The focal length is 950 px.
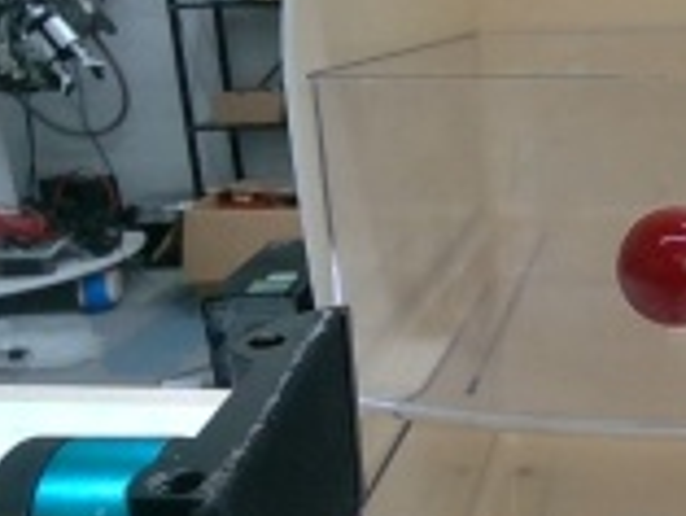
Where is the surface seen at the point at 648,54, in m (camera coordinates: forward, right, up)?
(0.281, 0.093, 0.062)

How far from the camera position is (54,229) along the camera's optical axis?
9.980 feet

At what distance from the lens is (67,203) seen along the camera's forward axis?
3183 mm

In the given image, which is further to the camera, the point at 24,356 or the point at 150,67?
the point at 150,67

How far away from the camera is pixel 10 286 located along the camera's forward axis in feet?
9.157

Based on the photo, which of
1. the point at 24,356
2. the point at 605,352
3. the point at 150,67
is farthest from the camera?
the point at 150,67

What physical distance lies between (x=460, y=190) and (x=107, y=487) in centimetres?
9.6

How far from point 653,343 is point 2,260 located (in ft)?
9.531

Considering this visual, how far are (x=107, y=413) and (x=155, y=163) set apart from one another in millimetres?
2987

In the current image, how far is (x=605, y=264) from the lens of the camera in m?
0.155

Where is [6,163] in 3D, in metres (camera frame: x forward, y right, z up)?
(3.145, -0.975, 0.270)

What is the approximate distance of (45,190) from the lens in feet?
10.592

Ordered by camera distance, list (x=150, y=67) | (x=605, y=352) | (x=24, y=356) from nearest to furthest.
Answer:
(x=605, y=352) < (x=24, y=356) < (x=150, y=67)

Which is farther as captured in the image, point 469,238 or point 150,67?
point 150,67

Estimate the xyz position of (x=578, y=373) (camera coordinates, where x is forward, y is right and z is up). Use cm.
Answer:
(15.9, 4.1, -2.0)

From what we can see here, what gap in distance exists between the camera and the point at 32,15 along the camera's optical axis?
303.9cm

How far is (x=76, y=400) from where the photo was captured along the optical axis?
500 mm

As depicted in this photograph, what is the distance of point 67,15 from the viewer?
125.65 inches

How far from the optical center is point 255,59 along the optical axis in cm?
337.3

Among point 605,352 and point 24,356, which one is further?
point 24,356

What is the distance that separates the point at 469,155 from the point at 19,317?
2.943 metres

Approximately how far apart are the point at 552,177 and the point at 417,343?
0.039 meters

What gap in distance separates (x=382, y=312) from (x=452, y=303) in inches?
0.51
